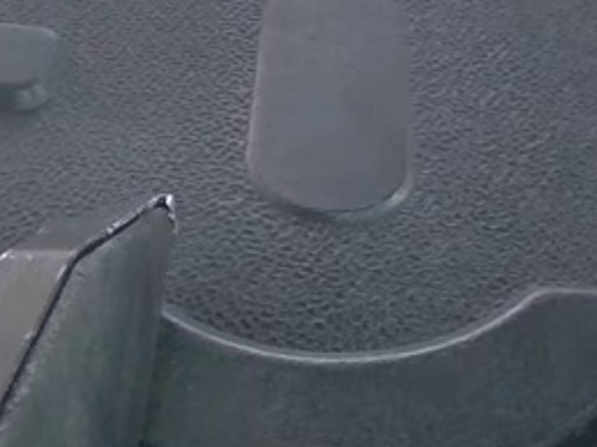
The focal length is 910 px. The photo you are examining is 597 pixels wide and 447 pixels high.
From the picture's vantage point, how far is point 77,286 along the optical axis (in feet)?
0.255

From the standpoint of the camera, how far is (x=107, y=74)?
13.4 centimetres

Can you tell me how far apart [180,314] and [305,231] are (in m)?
0.022

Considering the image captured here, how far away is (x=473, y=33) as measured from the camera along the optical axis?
0.492ft

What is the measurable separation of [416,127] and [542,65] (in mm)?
28

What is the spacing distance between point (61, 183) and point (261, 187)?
25 millimetres

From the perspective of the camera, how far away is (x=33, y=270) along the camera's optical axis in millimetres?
79

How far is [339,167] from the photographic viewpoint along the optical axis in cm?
12.7

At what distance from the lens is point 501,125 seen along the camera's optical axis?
135 millimetres

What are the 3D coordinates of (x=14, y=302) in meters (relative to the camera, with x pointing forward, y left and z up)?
(0.075, 0.022, -0.006)

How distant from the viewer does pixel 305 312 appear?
0.358ft

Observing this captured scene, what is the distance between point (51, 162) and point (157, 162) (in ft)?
0.043

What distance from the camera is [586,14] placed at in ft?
0.507

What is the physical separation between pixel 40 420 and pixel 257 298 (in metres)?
0.044

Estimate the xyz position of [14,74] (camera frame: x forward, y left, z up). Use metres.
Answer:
(0.129, 0.039, 0.021)

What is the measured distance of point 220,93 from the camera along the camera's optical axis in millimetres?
133

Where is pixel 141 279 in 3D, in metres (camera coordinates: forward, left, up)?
(0.094, 0.015, -0.006)
